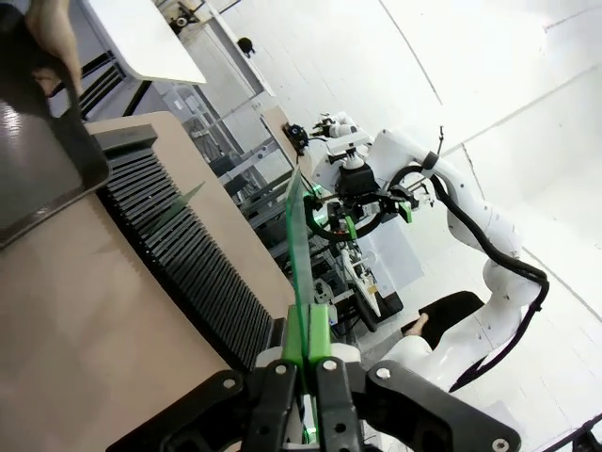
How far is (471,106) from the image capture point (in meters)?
3.59

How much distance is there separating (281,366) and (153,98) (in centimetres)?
340.6

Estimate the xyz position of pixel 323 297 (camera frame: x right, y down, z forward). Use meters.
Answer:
(0.179, 0.543, 2.770)

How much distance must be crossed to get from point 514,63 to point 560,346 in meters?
3.28

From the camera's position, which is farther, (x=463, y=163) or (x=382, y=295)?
(x=463, y=163)

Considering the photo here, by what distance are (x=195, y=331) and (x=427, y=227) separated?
4273mm

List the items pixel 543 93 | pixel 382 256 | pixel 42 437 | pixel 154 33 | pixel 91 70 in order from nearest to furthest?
pixel 42 437, pixel 154 33, pixel 91 70, pixel 382 256, pixel 543 93

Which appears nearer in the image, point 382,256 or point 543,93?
point 382,256

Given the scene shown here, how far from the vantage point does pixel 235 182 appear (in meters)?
2.60

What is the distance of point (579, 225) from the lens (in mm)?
2997

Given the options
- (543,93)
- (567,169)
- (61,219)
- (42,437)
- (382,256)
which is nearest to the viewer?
(42,437)

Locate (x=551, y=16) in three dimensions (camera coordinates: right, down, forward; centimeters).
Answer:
(327.8, -280.7, 291.0)

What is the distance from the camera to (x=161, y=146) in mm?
638

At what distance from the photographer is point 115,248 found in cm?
40.2

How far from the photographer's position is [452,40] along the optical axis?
10.728ft

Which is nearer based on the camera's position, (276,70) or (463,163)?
(276,70)

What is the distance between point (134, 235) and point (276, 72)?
11.767 ft

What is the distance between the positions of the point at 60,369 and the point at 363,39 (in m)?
3.95

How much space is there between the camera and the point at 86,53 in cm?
168.9

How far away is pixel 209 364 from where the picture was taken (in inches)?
18.15

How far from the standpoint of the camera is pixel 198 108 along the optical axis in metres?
3.57

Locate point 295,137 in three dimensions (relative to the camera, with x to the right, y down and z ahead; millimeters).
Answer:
(-40, -671, 2373)

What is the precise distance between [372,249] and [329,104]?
6.790 feet
